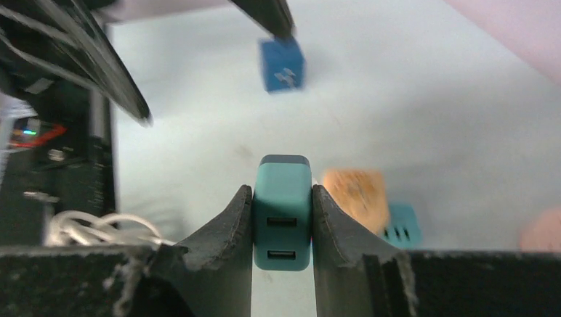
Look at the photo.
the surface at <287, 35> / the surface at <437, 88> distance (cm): 41.8
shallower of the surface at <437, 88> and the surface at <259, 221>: surface at <259, 221>
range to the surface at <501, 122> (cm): 46.1
